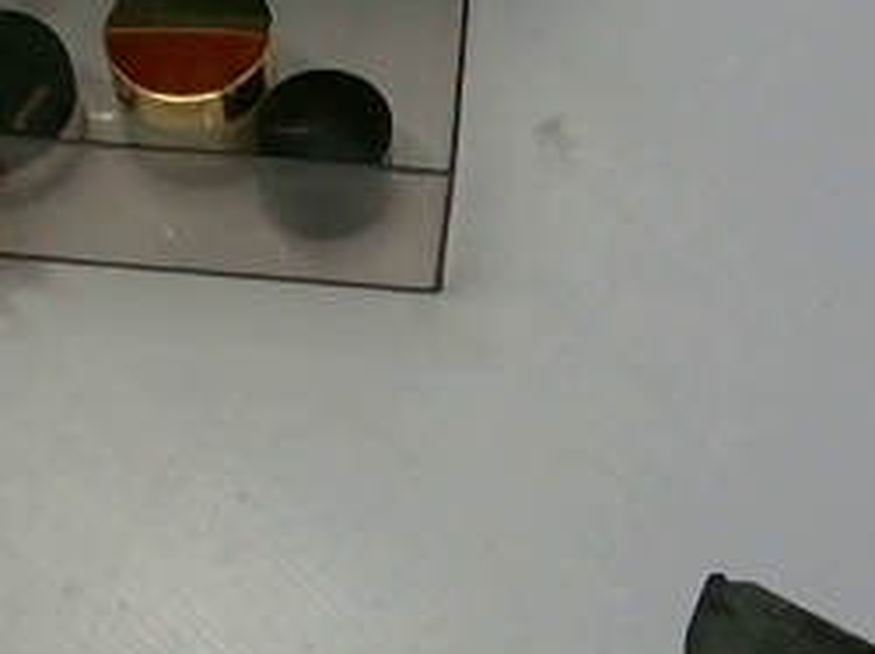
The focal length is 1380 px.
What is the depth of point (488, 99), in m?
0.489
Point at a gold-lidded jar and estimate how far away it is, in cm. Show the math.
Location: (190, 26)
Opposite edges: (110, 59), (271, 59)
Apparent span = 271 - 110 = 161 px
Physical span ≈ 5.2 cm
Depth = focal length × physical span / apparent span = 1380 × 5.2 / 161 = 44.6 cm
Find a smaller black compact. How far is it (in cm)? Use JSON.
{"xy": [323, 124], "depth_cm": 44.4}
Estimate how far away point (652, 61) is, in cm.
49.2
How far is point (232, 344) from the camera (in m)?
0.454
